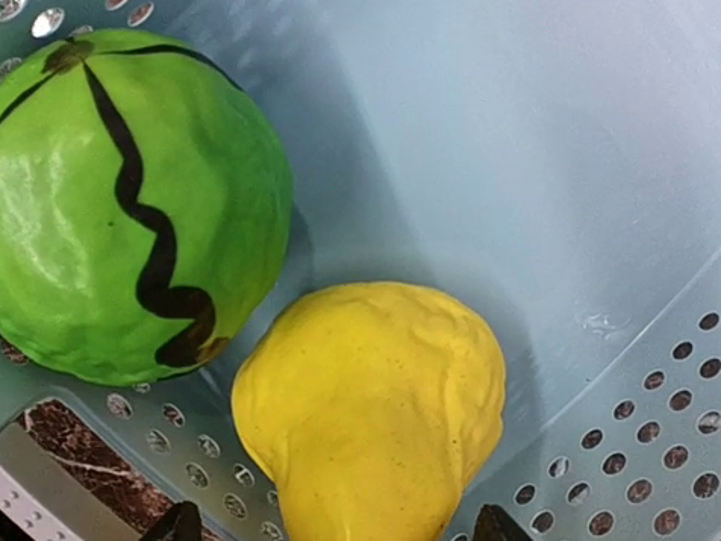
Q: State whether the yellow lumpy plastic toy fruit @ 368,397 lies to the right or left of the green round plastic toy as seen in the image.
A: Right.
Q: In the wrist camera image, does the yellow lumpy plastic toy fruit @ 368,397 need to be moved right or left to be at the light-blue perforated plastic basket @ 550,112?
A: Right.
Q: Judging by depth from the camera, is the light-blue perforated plastic basket @ 550,112 closer or farther than the green round plastic toy?
A: Farther.
Q: If the light-blue perforated plastic basket @ 550,112 were slid to the green round plastic toy, which way would it move in the image, down or up?
A: Down.
Q: Image-space vertical direction needed to move the green round plastic toy onto the yellow lumpy plastic toy fruit @ 368,397: up or down?
A: Down.
Q: If the gripper moves 3.6 cm forward, will its fingertips overshoot the yellow lumpy plastic toy fruit @ 368,397? (Y/N)
A: Y.
